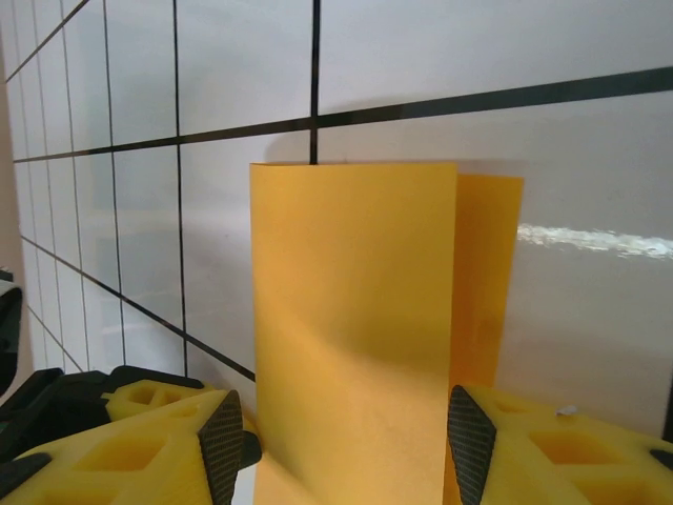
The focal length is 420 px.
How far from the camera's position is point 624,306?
7.8 cm

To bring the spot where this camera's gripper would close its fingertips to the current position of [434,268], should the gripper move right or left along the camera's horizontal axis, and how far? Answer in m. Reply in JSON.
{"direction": "right", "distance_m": 0.020}

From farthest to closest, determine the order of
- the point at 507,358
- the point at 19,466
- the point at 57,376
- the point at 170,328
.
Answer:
the point at 170,328 > the point at 57,376 > the point at 507,358 > the point at 19,466

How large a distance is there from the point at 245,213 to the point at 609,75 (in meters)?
0.126

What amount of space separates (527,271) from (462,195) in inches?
0.92

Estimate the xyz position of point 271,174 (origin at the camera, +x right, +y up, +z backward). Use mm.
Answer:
(-21, 26, -133)

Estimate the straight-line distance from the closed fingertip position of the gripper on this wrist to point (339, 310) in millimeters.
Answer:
30

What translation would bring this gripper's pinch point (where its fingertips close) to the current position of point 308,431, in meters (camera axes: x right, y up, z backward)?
(-0.011, -0.025, -0.047)

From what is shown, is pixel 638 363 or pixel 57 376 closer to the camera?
pixel 638 363

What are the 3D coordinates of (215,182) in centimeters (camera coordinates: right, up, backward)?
(-5.3, 3.2, -18.1)

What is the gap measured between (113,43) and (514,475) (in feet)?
0.983

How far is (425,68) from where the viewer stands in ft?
0.337

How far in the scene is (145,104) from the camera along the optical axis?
0.226m

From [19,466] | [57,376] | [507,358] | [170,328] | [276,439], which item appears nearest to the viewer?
[19,466]

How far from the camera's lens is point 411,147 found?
10.8 cm

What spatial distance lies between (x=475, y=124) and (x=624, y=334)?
2.09 inches

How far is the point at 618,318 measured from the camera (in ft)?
0.258

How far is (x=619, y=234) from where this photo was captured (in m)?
0.077

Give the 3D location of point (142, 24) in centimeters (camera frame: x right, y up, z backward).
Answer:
(-10.3, 12.4, -21.9)

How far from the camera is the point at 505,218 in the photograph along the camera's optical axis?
9.2cm

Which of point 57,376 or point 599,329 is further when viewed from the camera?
point 57,376

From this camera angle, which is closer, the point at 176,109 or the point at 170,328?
the point at 176,109

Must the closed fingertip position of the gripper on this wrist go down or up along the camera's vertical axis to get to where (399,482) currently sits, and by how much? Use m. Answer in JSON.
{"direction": "down", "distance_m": 0.027}

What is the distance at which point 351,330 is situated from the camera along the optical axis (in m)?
0.114

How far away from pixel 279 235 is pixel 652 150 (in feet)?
0.319

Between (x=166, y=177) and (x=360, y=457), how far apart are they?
0.168 m

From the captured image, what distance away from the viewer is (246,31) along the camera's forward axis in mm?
154
